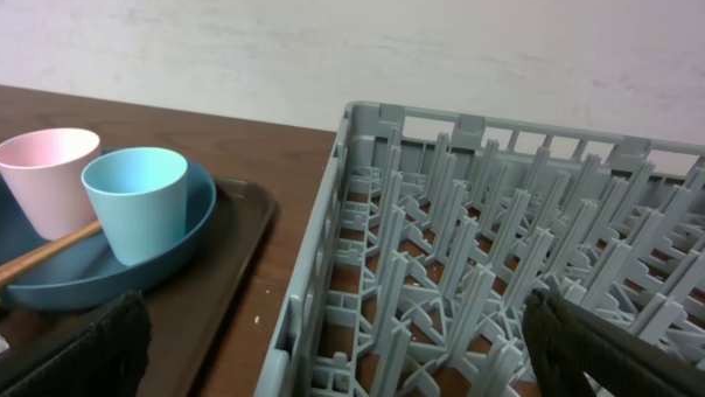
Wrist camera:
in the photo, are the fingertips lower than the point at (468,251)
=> Yes.
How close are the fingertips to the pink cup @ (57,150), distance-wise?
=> Something like 35.3 cm.
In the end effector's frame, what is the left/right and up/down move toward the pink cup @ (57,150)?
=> Move the gripper 24.7 cm left and 4.1 cm down.
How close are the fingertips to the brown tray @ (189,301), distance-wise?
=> Something like 24.1 cm.
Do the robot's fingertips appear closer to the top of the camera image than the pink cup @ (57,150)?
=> No.
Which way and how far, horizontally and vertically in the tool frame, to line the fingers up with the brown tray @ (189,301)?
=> Move 11.1 cm left and 13.9 cm down.
